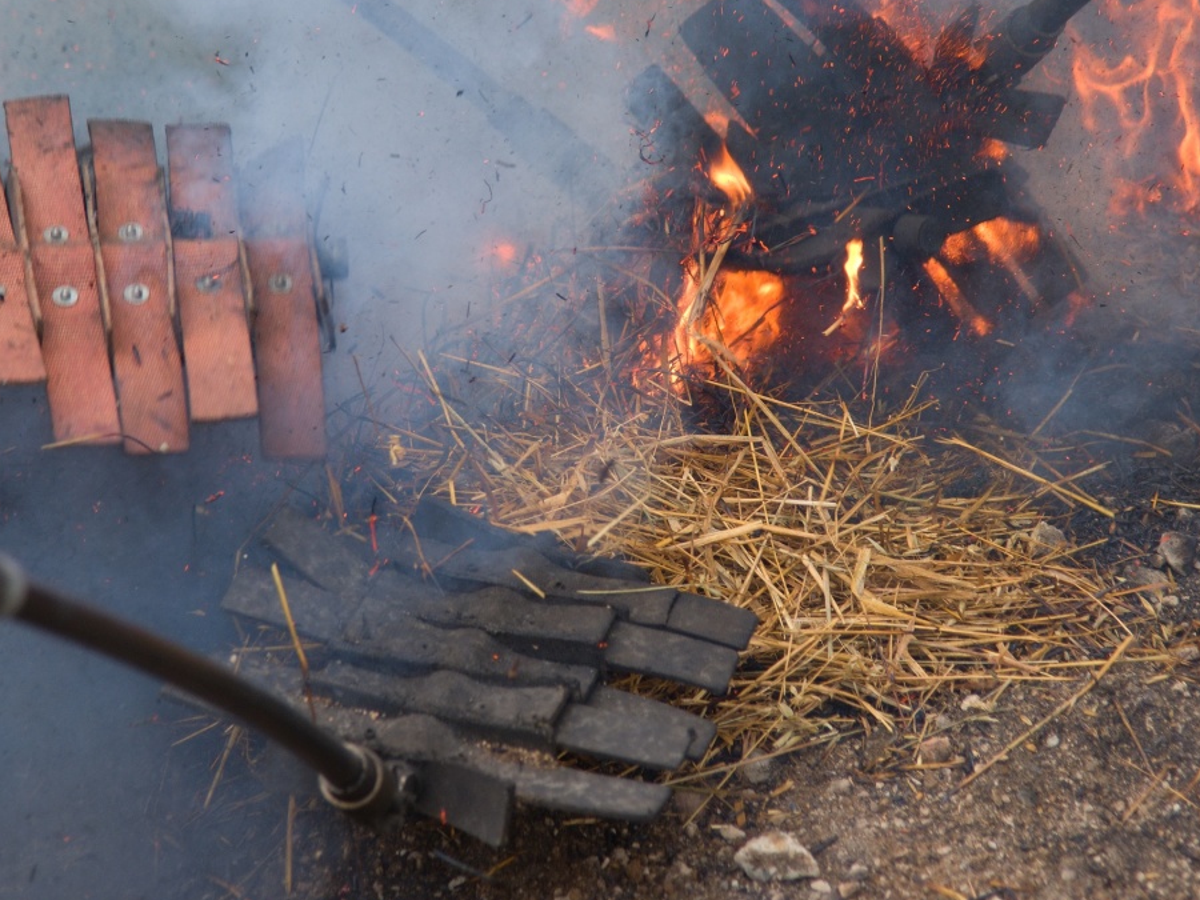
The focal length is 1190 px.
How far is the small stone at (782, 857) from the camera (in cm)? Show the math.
Endpoints: (735, 862), (813, 856)
True size ≈ 20.1 cm
Size in pixels = √((813 − 735)² + (862 − 856)²) = 78 px
Distance from the camera = focal length × true size ÷ size in pixels = 1190 × 20.1 ÷ 78 = 306.7 cm
